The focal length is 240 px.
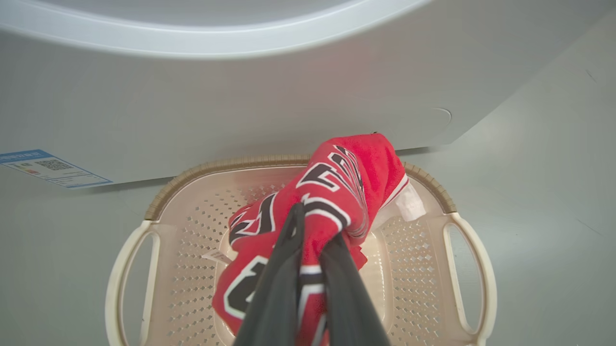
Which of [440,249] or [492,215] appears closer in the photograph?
[440,249]

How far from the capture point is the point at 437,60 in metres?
0.204

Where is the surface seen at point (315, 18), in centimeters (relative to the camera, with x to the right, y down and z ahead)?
(0.4, -11.0, 15.0)

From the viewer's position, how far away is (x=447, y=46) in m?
0.191

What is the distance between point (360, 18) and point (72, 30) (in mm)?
176

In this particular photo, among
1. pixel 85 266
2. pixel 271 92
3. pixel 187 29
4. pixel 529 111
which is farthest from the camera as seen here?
pixel 529 111

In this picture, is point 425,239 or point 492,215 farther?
point 492,215

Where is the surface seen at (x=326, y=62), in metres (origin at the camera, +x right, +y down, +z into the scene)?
(0.013, -0.099, 0.185)

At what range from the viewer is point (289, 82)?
20.0 cm

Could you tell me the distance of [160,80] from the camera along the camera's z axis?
17.2 cm

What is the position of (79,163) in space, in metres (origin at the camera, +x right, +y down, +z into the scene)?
(-0.259, -0.028, 0.256)

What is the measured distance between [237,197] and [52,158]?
0.647ft

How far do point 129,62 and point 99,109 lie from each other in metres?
0.065

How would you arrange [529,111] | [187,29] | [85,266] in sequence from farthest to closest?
[529,111]
[85,266]
[187,29]

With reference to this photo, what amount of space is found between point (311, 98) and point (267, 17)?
0.086 m

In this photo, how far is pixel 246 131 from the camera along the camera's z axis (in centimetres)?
25.8

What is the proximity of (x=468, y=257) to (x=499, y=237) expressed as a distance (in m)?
0.065

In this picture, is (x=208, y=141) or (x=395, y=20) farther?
(x=208, y=141)

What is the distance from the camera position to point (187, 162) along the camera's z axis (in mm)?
304

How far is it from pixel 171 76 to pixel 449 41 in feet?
0.714

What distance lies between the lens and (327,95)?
225mm

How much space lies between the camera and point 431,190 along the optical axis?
0.214 meters

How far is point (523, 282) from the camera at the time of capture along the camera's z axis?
0.336 m
